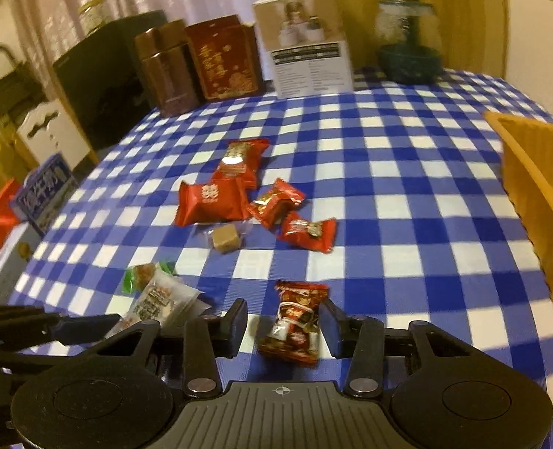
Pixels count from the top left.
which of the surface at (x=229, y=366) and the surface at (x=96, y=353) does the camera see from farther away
surface at (x=229, y=366)

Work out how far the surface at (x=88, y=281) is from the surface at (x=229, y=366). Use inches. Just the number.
7.0

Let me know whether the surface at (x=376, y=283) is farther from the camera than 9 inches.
no

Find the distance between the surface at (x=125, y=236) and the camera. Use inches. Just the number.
10.3

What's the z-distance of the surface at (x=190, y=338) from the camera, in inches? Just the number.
3.0

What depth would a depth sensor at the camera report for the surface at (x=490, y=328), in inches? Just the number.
4.9

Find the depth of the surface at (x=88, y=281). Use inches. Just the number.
8.9

